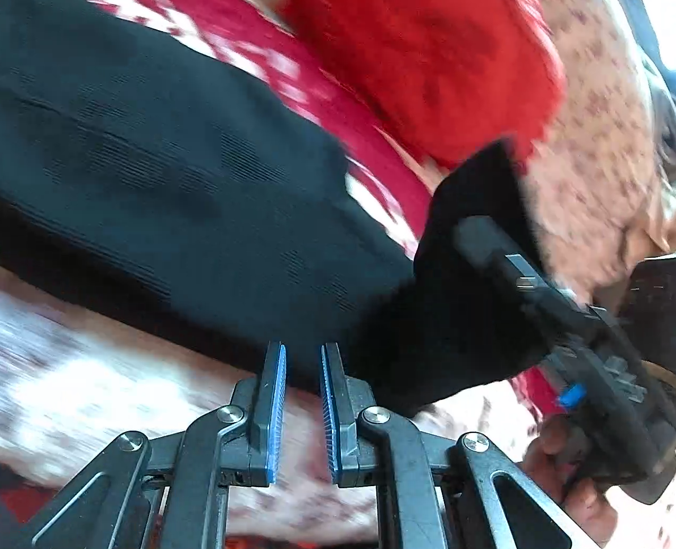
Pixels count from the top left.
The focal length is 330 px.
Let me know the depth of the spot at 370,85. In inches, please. 13.5 inches
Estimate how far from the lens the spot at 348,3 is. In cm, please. 26.3 centimeters
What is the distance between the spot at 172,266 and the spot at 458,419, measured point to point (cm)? 31.8 centimeters
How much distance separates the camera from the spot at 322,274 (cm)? 18.9 centimeters
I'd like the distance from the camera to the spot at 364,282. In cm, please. 21.3 centimeters
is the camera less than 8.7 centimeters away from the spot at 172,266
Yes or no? no
